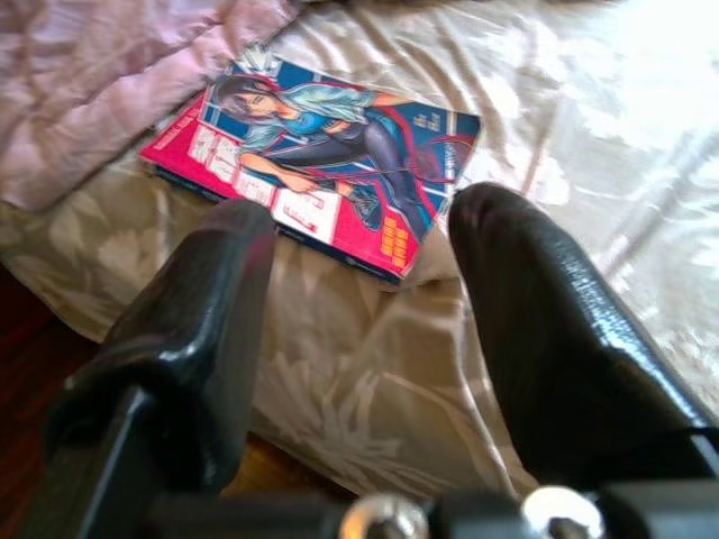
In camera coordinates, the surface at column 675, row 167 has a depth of 14 inches.
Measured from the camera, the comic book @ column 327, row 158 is 13 inches away.
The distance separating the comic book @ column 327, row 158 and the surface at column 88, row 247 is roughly 8 inches.
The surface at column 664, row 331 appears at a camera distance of 11 inches.
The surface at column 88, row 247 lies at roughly 13 inches from the camera.
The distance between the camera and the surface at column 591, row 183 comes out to 14 inches.
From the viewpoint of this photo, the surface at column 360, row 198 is 12 inches away.
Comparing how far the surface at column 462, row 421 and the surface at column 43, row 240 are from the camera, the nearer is the surface at column 462, row 421.
